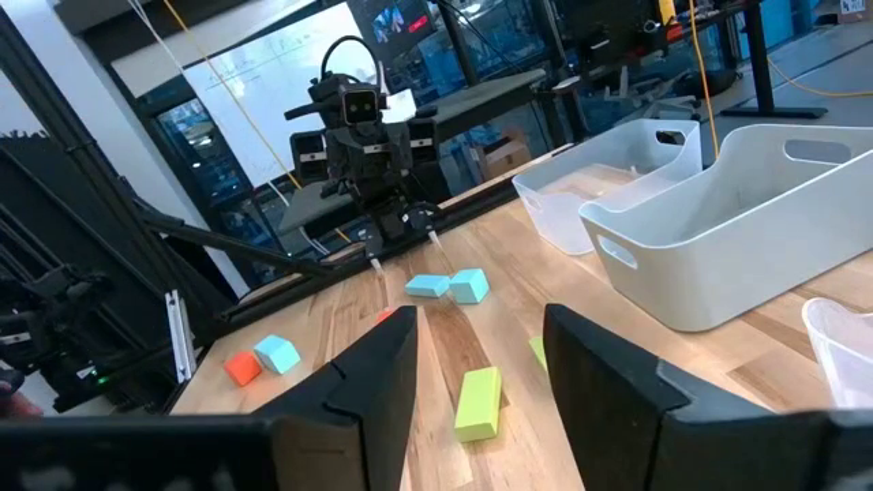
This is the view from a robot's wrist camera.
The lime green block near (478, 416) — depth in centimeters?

32.9 centimeters.

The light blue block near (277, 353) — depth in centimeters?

55.3 centimeters.

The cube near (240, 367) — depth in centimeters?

56.7 centimeters.

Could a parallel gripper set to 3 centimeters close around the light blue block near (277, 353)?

No.

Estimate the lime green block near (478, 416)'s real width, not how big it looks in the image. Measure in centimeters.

3.3 centimeters.

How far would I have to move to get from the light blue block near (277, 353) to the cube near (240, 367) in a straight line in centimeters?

5.9 centimeters.

